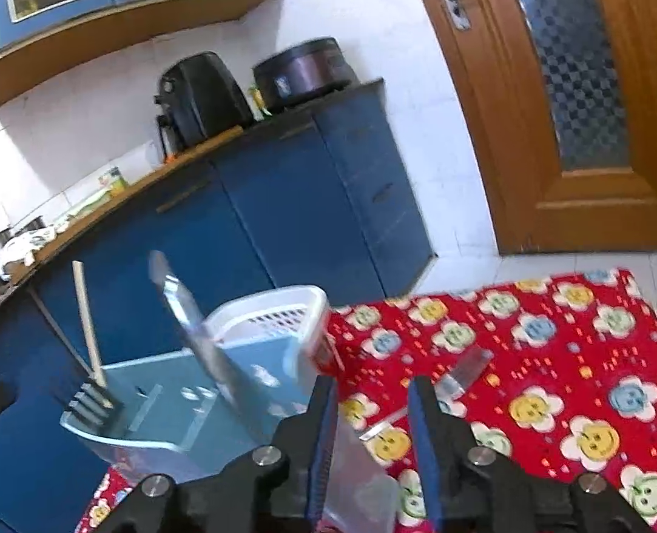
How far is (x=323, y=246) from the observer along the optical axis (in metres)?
1.064

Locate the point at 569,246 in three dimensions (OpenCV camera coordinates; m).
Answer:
(0.876, -0.087, 1.158)

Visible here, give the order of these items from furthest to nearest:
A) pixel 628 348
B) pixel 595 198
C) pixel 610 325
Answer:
pixel 595 198
pixel 610 325
pixel 628 348

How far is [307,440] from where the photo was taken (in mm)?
86

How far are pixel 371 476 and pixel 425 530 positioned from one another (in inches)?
2.04

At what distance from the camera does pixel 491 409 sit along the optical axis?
0.784 ft

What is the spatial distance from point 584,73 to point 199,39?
55.50 inches

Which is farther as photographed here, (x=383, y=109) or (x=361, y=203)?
(x=383, y=109)

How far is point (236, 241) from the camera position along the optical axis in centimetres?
84.0

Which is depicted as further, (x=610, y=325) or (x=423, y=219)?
(x=423, y=219)

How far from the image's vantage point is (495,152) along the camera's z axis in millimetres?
1147

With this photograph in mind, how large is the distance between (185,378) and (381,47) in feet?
4.343

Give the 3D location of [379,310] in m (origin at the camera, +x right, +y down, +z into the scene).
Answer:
(0.057, 0.049, 0.413)

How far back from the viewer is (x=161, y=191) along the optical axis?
69.6cm

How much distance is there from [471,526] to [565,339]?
259 millimetres

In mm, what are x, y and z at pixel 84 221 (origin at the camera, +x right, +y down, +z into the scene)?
(-437, -86, 557)

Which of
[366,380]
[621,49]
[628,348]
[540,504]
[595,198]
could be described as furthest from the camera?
[595,198]

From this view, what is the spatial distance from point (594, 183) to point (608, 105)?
0.282 meters

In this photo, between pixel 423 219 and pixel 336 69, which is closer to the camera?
pixel 336 69

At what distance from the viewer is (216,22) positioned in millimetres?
1293

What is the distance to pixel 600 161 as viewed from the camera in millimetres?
945

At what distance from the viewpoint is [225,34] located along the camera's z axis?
4.420 feet

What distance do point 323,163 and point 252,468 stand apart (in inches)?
41.27
